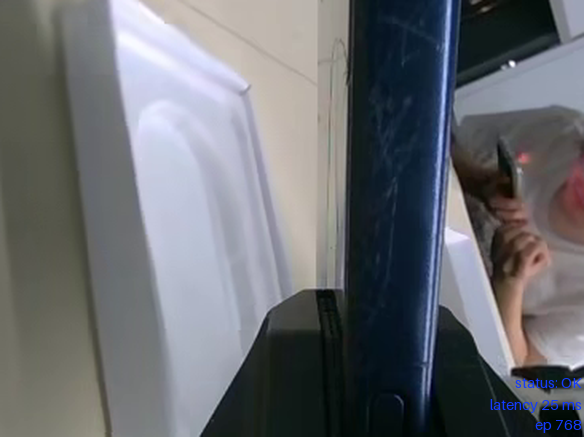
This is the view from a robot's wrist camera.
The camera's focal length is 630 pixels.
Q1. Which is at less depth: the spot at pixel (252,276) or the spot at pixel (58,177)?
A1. spot at pixel (58,177)

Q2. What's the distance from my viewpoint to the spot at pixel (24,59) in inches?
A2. 8.4

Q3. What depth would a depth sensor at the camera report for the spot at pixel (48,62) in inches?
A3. 8.7

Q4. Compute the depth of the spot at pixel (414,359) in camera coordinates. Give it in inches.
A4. 2.5

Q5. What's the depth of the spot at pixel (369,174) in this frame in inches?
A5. 2.5

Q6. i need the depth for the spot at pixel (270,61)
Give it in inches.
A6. 15.8

